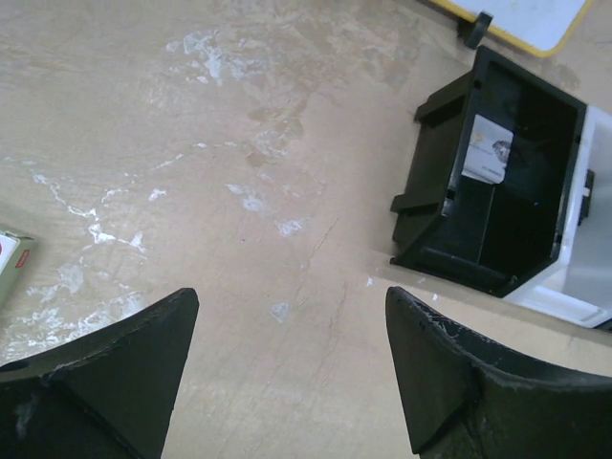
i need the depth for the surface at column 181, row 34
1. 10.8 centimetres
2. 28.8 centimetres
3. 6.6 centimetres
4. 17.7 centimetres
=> 2.
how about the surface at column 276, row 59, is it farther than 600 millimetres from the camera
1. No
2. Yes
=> 1.
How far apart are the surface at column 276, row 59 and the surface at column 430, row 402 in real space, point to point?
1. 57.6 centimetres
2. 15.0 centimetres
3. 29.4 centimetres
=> 3.
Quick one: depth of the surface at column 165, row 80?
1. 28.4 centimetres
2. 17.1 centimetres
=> 1.
